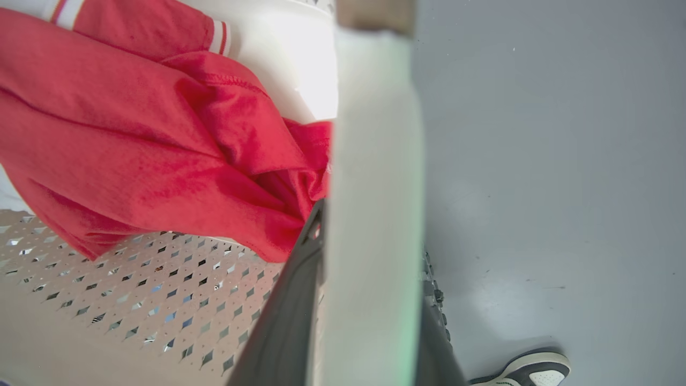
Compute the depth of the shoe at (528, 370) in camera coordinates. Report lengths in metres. 0.537 metres.
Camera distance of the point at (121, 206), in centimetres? 17.7 centimetres.
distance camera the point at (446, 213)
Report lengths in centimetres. 46.2 centimetres.
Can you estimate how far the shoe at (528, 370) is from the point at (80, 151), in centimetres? 78.9 centimetres.
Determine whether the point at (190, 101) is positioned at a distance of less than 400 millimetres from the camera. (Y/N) Y.
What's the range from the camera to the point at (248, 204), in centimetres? 19.0 centimetres.
